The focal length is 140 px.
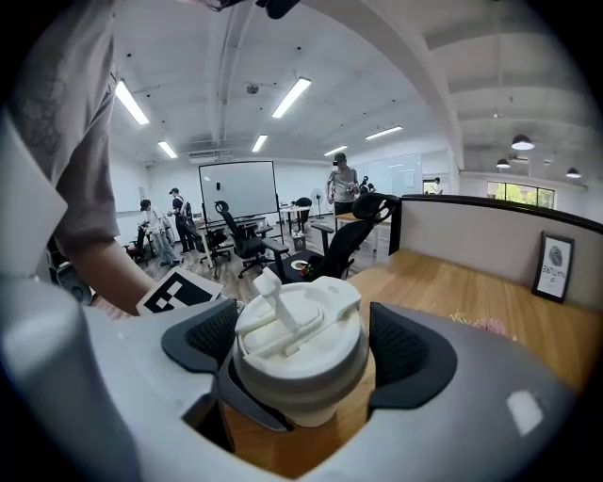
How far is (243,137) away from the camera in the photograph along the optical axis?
4.498 metres

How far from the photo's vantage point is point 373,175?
495.9cm

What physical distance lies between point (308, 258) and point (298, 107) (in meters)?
4.300

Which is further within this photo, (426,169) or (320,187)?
(320,187)

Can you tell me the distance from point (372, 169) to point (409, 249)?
5.607m

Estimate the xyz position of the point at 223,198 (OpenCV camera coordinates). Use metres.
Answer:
(-1.218, -0.615, 2.057)

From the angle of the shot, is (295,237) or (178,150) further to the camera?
(178,150)

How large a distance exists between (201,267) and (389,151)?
260.12 inches

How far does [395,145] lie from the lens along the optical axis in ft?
13.204

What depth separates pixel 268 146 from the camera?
5039 mm

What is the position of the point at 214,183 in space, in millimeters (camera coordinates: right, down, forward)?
(-1339, -837, 1938)

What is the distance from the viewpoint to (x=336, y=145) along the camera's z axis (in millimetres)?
5612

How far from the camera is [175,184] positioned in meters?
3.979

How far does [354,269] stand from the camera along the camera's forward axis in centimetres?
201.5

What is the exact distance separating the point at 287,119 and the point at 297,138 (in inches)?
64.95

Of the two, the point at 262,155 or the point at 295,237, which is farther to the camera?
the point at 262,155

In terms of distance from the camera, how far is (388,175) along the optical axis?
4.494 metres

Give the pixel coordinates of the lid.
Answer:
(299, 345)
